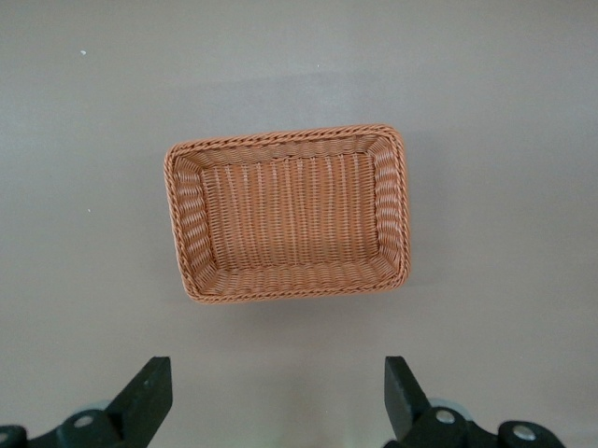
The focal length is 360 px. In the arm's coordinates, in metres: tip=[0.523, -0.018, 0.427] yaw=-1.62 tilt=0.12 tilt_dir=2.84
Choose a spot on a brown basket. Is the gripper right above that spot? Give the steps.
Brown basket: pixel (297, 214)
Spot straight below the gripper: (303, 213)
Error right in the image ≈ -0.009 m
Error up in the image ≈ -0.001 m
Image right, in the arm's axes = (cos(yaw), sin(yaw)) = (cos(-1.62), sin(-1.62)) = (-0.049, -0.999)
Image up, in the arm's axes = (-sin(yaw), cos(yaw)) = (0.999, -0.049)
Move = error right × image right + error up × image up = -0.009 × (-0.049, -0.999) + (-0.001) × (0.999, -0.049) = (-0.001, 0.009) m
Target = tip + move = (0.523, -0.018) + (-0.001, 0.009) = (0.522, -0.009) m
Distance to move = √((-0.001)² + 0.009²) = 0.009 m
Lined up (within 0.02 m)? 0.009 < 0.02, so yes
